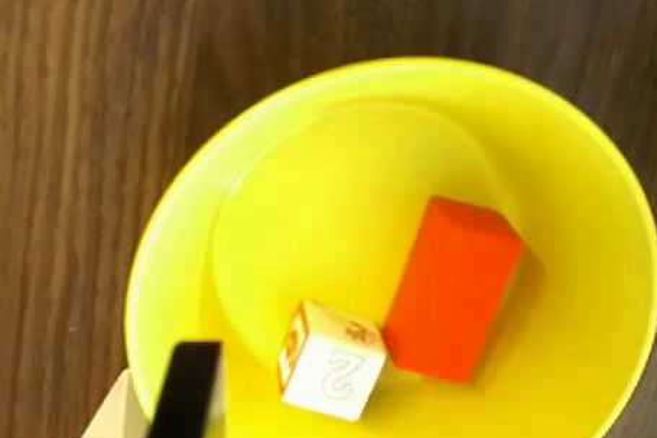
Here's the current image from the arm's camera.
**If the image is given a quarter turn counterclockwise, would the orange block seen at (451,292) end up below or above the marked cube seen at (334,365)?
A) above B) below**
A)

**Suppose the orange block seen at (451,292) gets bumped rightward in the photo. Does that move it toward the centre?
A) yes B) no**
B)

